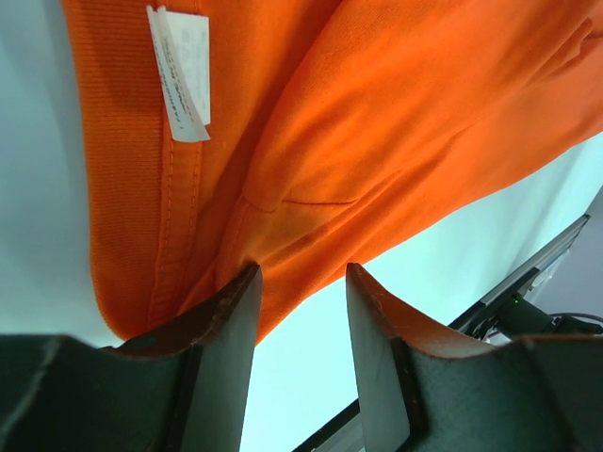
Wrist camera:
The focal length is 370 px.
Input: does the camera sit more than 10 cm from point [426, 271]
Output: Yes
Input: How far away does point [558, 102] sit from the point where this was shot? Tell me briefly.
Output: The picture puts point [558, 102] at a depth of 25 cm.
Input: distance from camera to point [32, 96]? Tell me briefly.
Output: The picture puts point [32, 96] at a depth of 8 cm.
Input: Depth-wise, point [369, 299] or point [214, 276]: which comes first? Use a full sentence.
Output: Looking at point [369, 299] and point [214, 276], what sits nearer the lens is point [369, 299].
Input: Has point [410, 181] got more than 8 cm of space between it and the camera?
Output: Yes
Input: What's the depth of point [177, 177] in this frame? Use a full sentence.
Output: In this image, the depth of point [177, 177] is roughly 10 cm.
